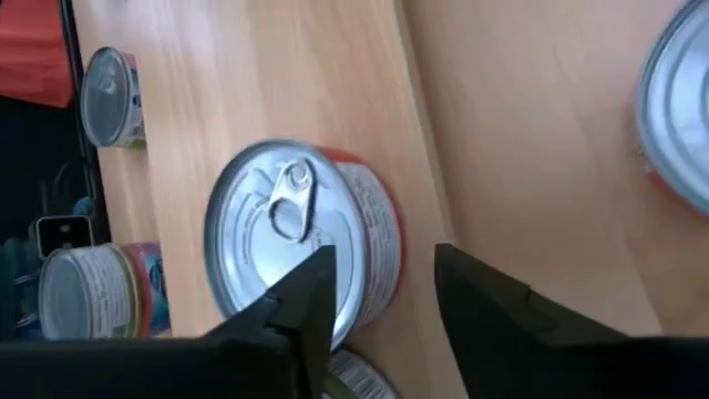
<question>What tool-frame translation puts the tip on the tin at (112,106)? No need to be exact.</question>
<answer>Go 218 millimetres to the left, 22 millimetres up and 224 millimetres forward.</answer>
<question>My fingers vs the lid at (281,210): how far apart, left to right? No need to be exact.</question>
<answer>37 millimetres to the left or so.</answer>
<question>Measure how far the lid at (281,210) sits above or below the gripper's centerline in the wrist view. No need to be exact.</question>
<answer>That's 3 millimetres up, gripper frame.</answer>
